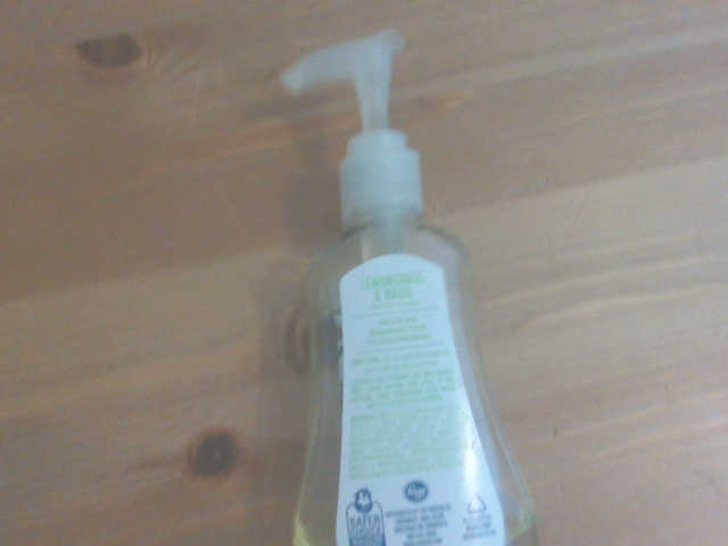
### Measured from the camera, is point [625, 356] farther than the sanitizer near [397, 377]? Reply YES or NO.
YES.

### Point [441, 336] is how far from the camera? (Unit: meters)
0.213 meters.

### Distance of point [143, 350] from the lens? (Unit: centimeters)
24.7 centimeters.

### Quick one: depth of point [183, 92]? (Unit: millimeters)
270 millimeters.

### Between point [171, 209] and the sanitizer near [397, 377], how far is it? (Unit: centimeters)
11.3 centimeters.

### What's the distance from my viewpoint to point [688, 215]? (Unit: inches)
10.4 inches.

